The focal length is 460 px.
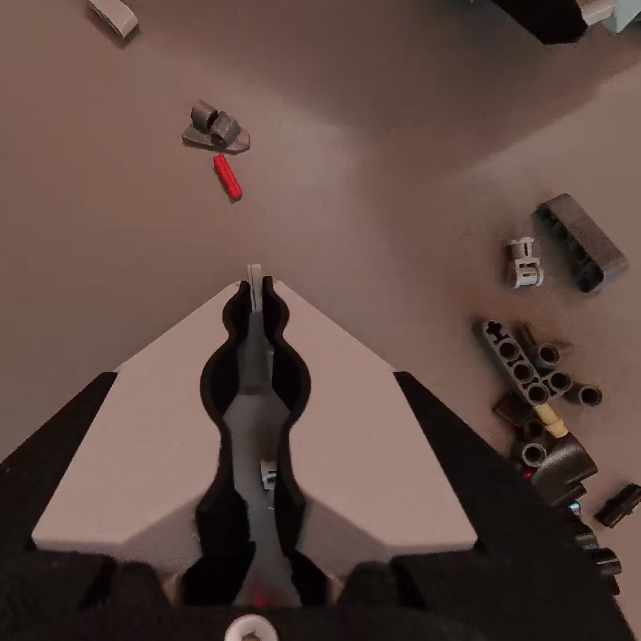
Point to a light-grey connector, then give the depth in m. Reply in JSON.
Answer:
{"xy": [524, 262], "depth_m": 0.158}

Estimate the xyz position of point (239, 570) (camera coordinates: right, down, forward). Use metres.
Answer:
(-0.028, 0.086, 0.152)

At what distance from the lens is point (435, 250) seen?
0.538 ft

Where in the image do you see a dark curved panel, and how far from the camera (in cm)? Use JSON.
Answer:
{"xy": [580, 241], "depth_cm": 15.4}

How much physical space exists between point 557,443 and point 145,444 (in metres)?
0.133

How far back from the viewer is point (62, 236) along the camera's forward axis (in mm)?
158

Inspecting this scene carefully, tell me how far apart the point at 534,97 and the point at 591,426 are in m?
0.111

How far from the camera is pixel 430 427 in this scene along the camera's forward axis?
8.5 cm

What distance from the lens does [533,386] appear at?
0.155 m

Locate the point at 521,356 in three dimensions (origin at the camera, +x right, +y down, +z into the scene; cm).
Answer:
(6.2, 1.2, 15.5)

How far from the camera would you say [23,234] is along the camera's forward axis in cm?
15.7

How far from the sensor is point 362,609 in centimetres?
5.3

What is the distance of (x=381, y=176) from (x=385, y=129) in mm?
17

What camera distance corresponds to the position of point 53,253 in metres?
0.157

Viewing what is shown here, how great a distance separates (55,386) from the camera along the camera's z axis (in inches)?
6.04
